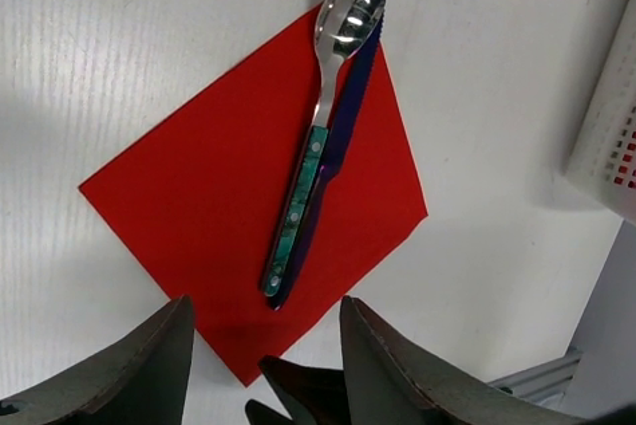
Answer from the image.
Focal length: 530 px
Is the napkin at 192,197 positioned on the right or on the left of the spoon at 352,10, as seen in the image? -> left
With the napkin at 192,197 as the reference, is the spoon at 352,10 down or up on screen? -> up
